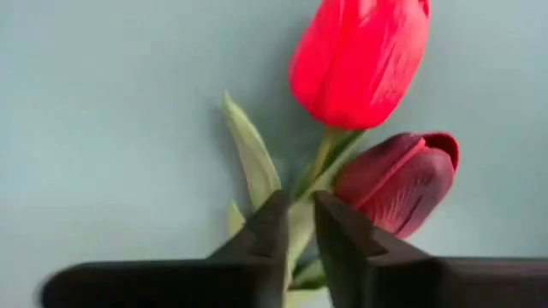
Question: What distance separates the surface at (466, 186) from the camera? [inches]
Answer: That's 4.9 inches.

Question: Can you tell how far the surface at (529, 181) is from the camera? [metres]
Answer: About 0.123 metres.

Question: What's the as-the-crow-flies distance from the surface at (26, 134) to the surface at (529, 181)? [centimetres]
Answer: Just about 23.1 centimetres.

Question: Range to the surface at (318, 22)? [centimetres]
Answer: Roughly 8.1 centimetres.

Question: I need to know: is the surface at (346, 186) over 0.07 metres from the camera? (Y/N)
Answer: Y

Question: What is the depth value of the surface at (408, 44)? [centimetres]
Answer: 8.0 centimetres or so.

